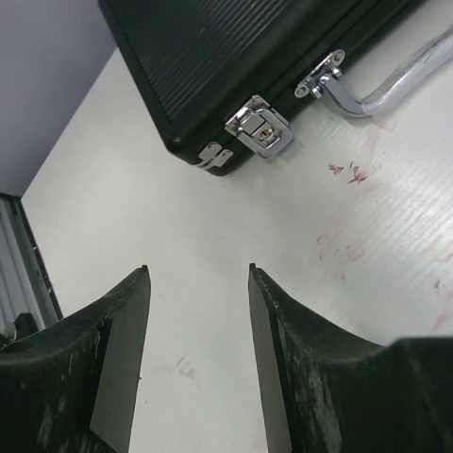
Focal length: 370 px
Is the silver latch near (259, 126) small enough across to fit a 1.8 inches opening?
yes

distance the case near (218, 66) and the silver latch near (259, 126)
Close to 1.7 inches.

